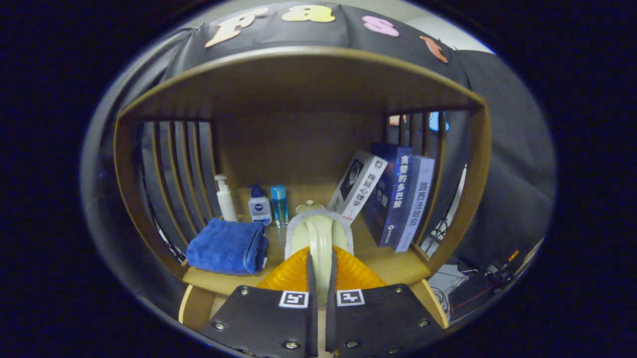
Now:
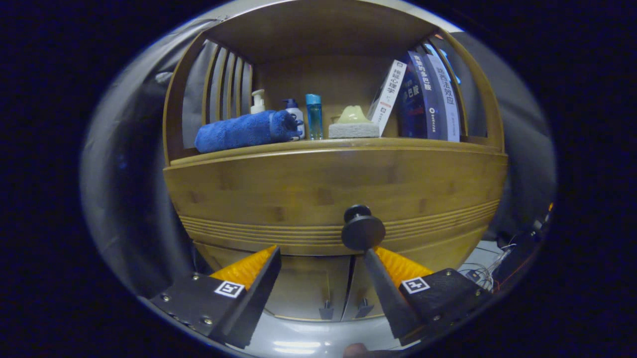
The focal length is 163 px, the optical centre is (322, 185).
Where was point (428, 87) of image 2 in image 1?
[397, 204]
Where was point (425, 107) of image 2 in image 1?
[386, 223]
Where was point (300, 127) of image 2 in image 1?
[267, 216]
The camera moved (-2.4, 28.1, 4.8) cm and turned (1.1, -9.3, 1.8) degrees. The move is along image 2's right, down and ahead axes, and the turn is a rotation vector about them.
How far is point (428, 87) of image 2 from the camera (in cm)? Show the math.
Same point in image 1: (397, 204)
Lens distortion: too large to triangulate
Estimated depth ≈ 22.5 cm
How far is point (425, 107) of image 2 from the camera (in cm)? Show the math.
Same point in image 1: (386, 223)
Lens distortion: too large to triangulate
Estimated depth ≈ 24.8 cm
